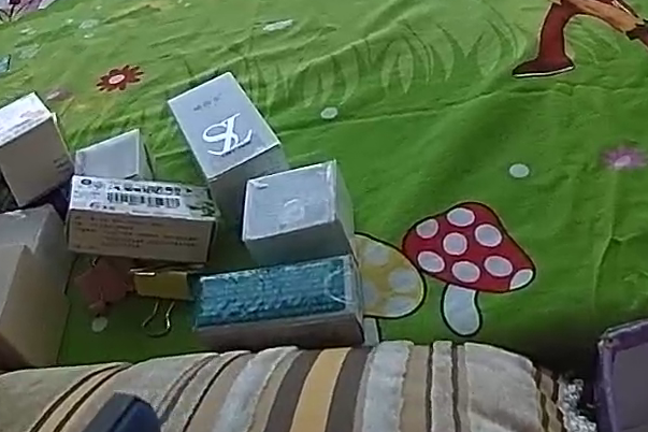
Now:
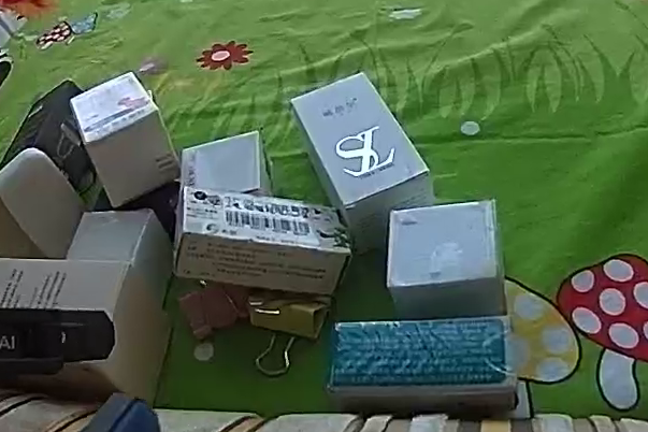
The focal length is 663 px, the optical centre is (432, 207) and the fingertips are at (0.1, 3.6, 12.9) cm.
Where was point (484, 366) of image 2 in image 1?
[325, 298]
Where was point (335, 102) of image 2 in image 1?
[204, 98]
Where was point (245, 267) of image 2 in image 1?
[126, 239]
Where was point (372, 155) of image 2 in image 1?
[233, 137]
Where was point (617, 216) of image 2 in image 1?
[459, 171]
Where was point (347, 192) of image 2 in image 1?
[210, 169]
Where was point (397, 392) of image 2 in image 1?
[252, 328]
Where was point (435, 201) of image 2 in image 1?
[286, 168]
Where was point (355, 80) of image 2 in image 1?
[222, 79]
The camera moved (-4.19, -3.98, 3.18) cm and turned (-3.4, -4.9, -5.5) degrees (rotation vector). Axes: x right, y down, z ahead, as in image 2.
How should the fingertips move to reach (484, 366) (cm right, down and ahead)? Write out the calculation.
In image 1: (325, 298)
Lens distortion: small
Without the rotation = (325, 298) rotated by (3.4, 4.9, 5.5) degrees = (377, 250)
Disparity in y = 250 - 366 = -116 px
Pixels from centre = 250 - 207 = 43 px
Depth = (focal length * move down - pixels from centre * move ahead) / disparity = (663 * (-3.98) - 43 * 3.18) / (-116) = (-2638.74 - 136.74) / (-116) = -2775.48 / (-116) = 23.9 cm
Right of the camera = (x - centre x) * depth / focal length = (484 - 432) * 23.9 / 663 = 1.9 cm
Down from the camera = (y - centre y) * depth / focal length = (366 - 207) * 23.9 / 663 = 5.7 cm
Offset = (right, down, depth) - fingertips = (1.9, 5.7, 23.9) - (0.1, 3.6, 12.9) = (1.8, 2.1, 11.0) cm
Between the fingers? no
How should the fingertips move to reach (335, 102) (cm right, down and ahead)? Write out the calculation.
In image 1: (204, 98)
Lens distortion: too large to triangulate
Depth by eye ≈ 32.6 cm
Right of the camera = (x - centre x) * depth / focal length = (335 - 432) * 32.6 / 663 = -4.8 cm
Down from the camera = (y - centre y) * depth / focal length = (102 - 207) * 32.6 / 663 = -5.2 cm
Offset = (right, down, depth) - fingertips = (-4.8, -5.2, 32.6) - (0.1, 3.6, 12.9) = (-4.9, -8.8, 19.7) cm
Between the fingers? no
